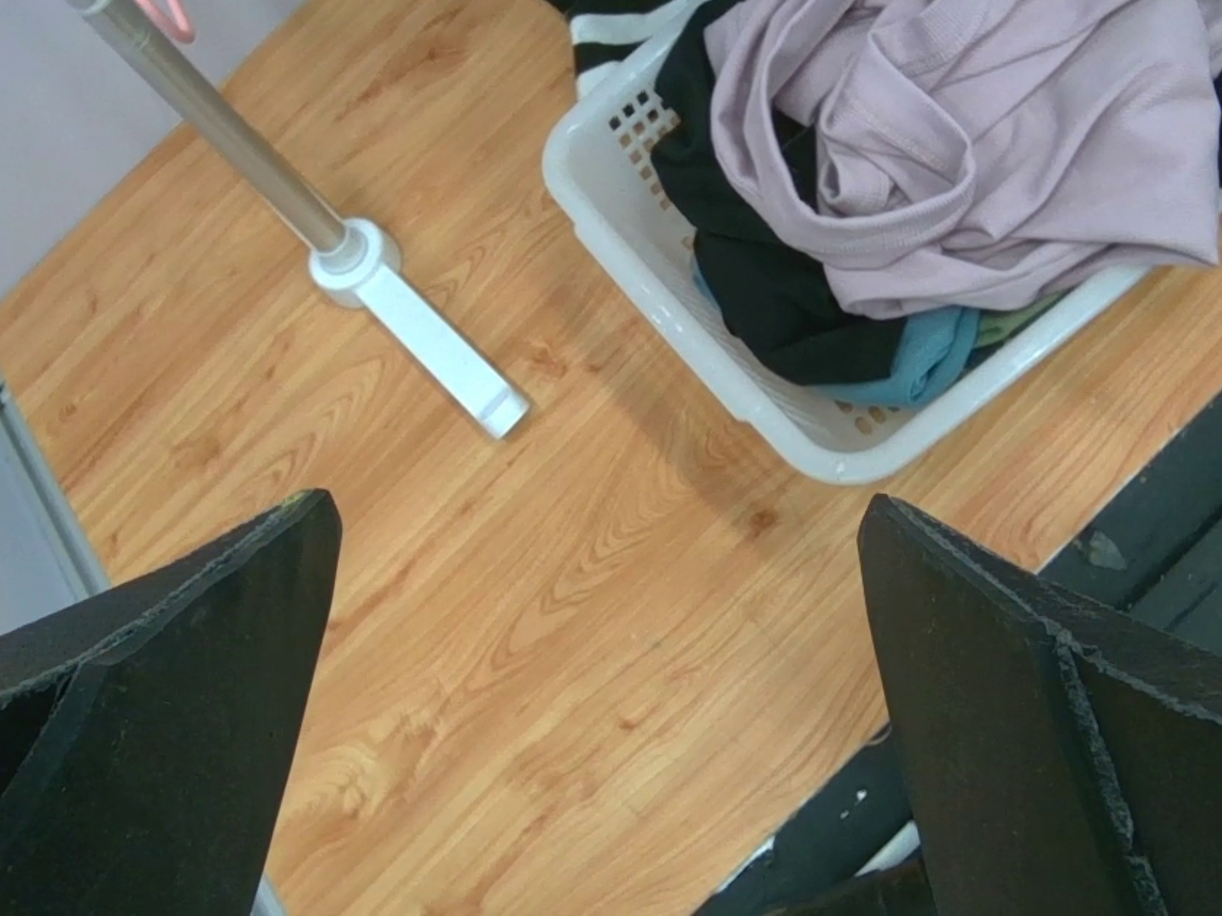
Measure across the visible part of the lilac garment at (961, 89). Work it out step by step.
Actual size ≈ 20.9 cm
Edge pixels: (712, 105), (1215, 74)
Apparent size = √((1215 − 712)² + (105 − 74)²) = 504 px
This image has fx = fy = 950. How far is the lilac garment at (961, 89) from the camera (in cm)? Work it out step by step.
Distance = focal length × actual size / apparent size = 950 × 20.9 / 504 = 39.4 cm
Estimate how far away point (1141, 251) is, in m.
0.383
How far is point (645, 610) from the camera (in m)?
0.521
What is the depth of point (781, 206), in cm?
41.7
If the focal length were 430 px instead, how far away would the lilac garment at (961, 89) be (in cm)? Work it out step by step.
Distance = focal length × actual size / apparent size = 430 × 20.9 / 504 = 17.8 cm
